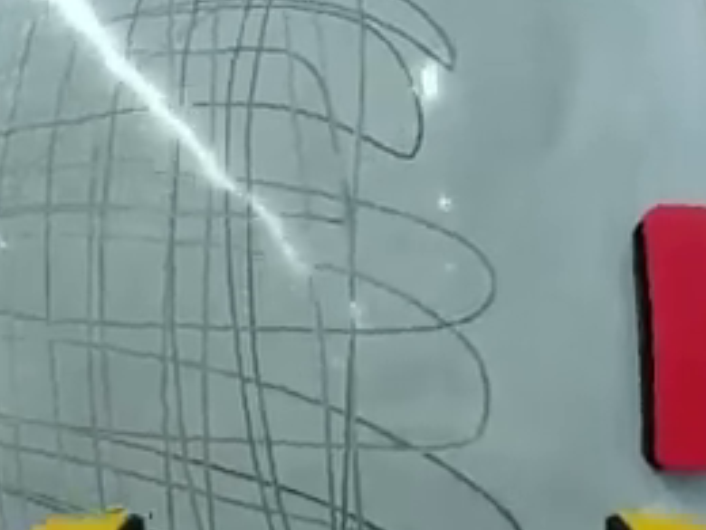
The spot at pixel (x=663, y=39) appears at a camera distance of 26.0 centimetres.
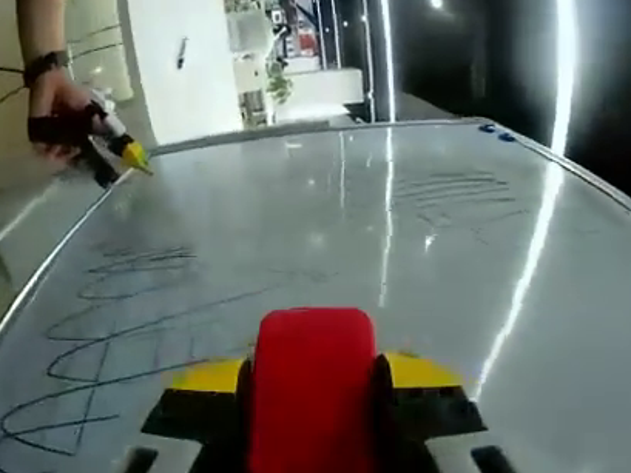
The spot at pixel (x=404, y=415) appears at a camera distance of 7.6 centimetres.
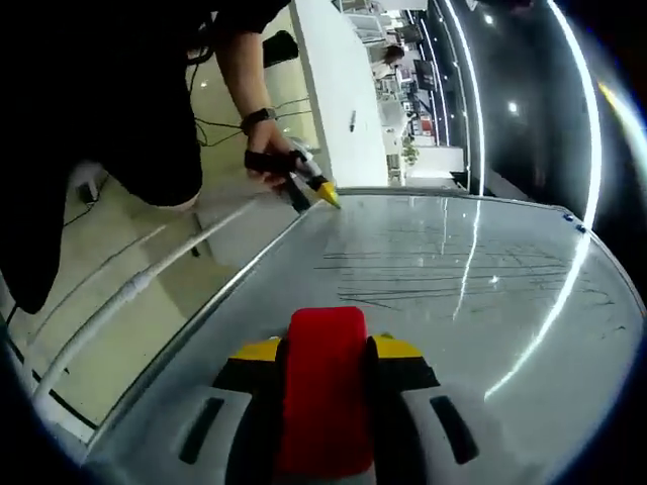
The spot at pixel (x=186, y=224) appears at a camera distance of 81.1 centimetres.
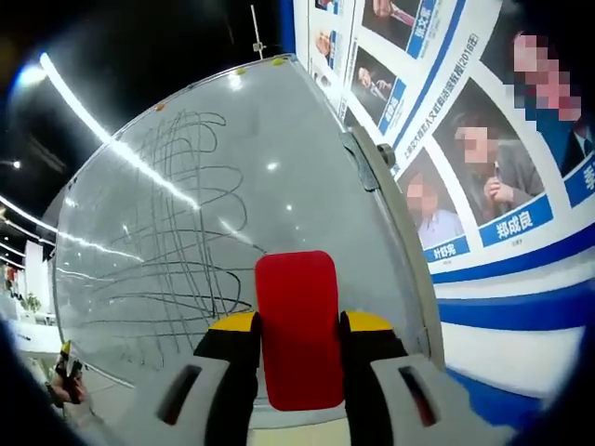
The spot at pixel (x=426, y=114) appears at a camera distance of 27.1 centimetres.
